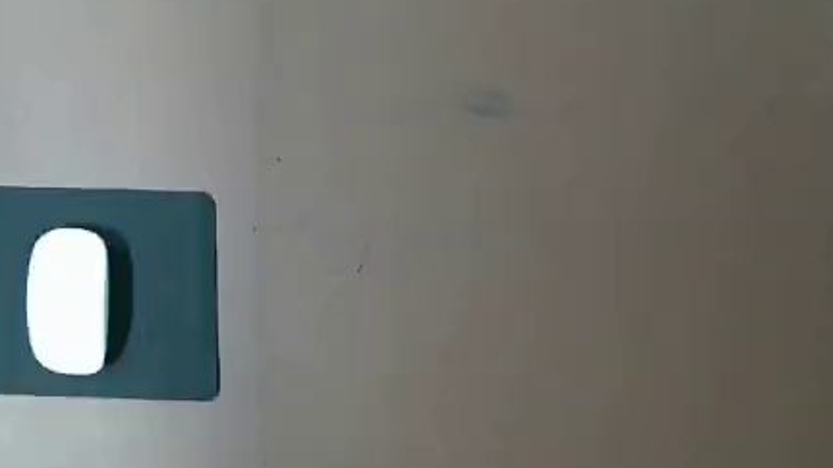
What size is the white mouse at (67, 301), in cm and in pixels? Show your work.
Physical span ~ 11.0 cm
Endpoints: (67, 229), (67, 374)
Span in pixels = 374 - 229 = 145 px
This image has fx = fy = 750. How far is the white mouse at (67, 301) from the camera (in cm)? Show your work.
Distance = focal length * physical span / span in pixels = 750 * 11.0 / 145 = 56.9 cm
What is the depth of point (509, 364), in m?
0.58
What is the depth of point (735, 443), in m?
0.58
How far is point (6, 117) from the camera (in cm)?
55.8
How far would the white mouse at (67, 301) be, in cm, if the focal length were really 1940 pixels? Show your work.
Distance = focal length * physical span / span in pixels = 1940 * 11.0 / 145 = 147.2 cm
